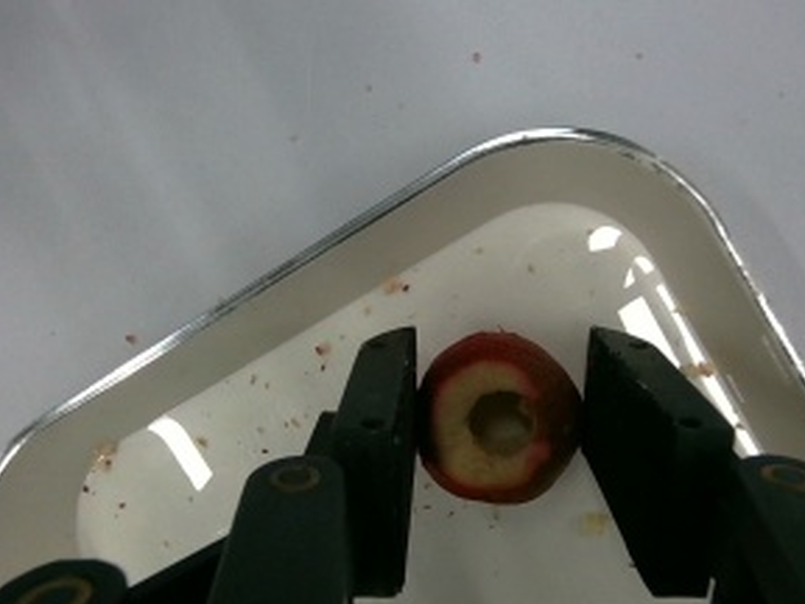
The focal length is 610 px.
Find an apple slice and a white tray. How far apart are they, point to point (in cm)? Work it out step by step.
Apple slice: at (501, 398), depth: about 8.3 cm
White tray: at (529, 244), depth: about 11.5 cm
Difference in the image plane: about 2.7 cm
Depth difference = 11.5 - 8.3 = 3.2 cm
Straight-line distance = sqrt(difference in the image plane^2 + depth difference^2) = sqrt(2.7^2 + 3.2^2) = 4.2 cm
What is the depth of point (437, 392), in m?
0.084
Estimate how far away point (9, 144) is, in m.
0.132
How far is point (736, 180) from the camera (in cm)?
11.2
